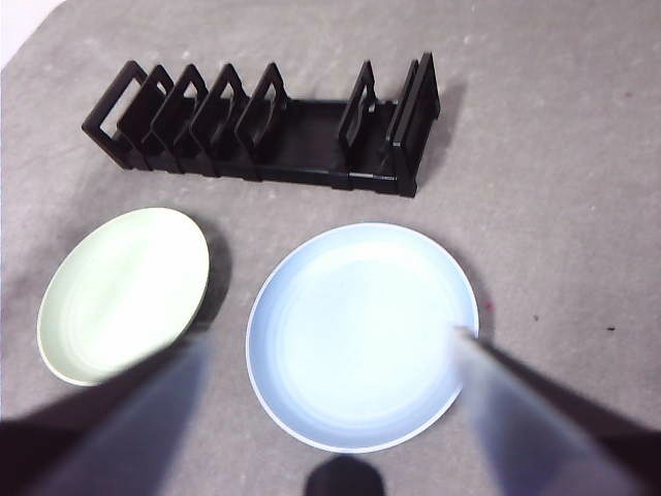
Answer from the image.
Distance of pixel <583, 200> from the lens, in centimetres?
41.1 cm
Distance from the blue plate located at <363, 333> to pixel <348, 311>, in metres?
0.026 m
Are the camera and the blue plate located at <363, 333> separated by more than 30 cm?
yes
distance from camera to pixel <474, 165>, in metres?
0.464 m
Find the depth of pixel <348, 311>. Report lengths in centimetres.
42.5 cm
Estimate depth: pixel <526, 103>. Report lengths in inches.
19.0 in
